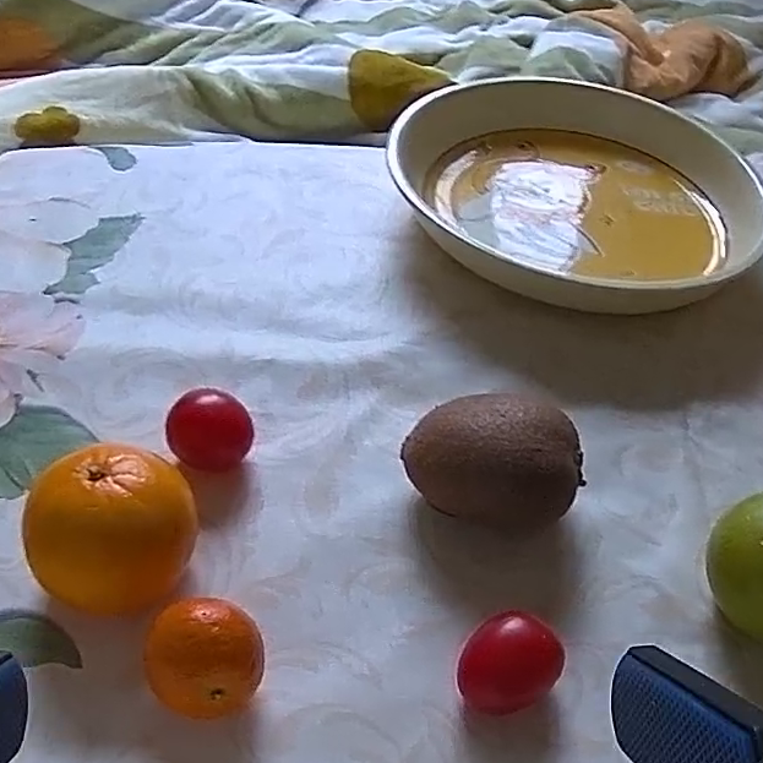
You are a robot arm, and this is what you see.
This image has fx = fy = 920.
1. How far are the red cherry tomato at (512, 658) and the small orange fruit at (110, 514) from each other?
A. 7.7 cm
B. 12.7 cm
B.
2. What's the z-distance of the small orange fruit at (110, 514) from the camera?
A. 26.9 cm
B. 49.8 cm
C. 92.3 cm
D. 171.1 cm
A.
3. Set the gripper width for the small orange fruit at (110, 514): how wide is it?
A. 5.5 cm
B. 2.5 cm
A.
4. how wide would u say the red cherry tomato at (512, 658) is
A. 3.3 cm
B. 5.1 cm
A.
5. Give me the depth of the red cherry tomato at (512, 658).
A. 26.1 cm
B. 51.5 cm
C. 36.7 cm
A.
